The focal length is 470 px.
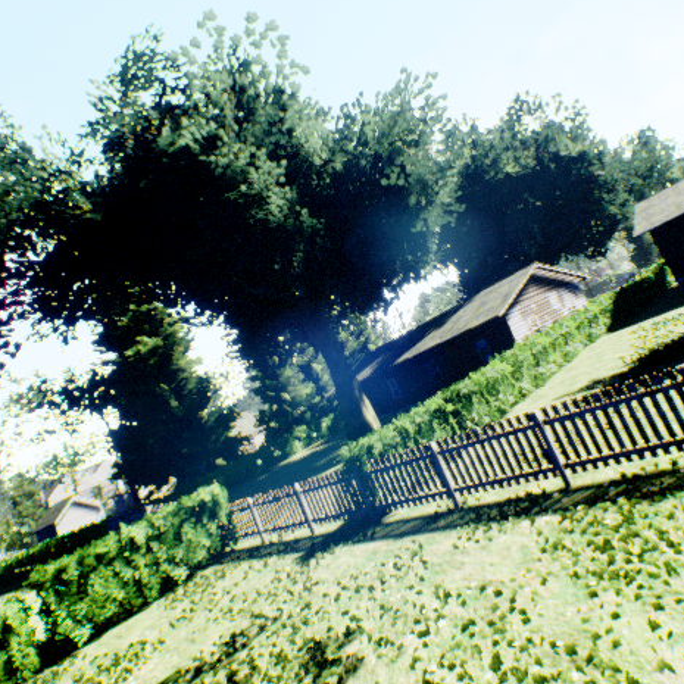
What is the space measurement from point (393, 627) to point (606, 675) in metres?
3.11

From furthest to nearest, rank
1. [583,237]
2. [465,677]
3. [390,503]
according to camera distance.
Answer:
[583,237] → [390,503] → [465,677]

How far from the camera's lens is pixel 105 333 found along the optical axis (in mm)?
48780

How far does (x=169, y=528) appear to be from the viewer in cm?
1512

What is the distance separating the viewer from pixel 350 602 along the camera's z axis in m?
8.05

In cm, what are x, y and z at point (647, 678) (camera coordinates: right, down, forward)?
(247, 268, 385)

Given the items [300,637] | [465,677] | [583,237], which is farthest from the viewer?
[583,237]

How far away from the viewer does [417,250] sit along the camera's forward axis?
2782 centimetres

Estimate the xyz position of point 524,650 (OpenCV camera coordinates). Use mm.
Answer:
(1849, 3060, 4887)

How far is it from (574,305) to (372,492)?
2723 centimetres

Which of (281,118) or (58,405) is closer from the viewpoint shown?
(281,118)

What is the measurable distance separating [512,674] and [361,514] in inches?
306

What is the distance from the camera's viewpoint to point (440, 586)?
7.02 m

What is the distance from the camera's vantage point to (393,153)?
72.1 feet

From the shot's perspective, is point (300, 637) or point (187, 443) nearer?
point (300, 637)

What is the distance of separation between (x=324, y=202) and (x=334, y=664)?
24.7 m

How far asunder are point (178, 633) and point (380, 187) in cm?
2341

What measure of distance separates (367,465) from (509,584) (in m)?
5.64

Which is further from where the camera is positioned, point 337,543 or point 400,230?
point 400,230

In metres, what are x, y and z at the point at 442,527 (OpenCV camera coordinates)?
(1.96, 3.49, 9.27)

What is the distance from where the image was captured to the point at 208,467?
4830 cm

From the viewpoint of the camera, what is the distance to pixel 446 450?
9.87 meters

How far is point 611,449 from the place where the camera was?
25.0 ft
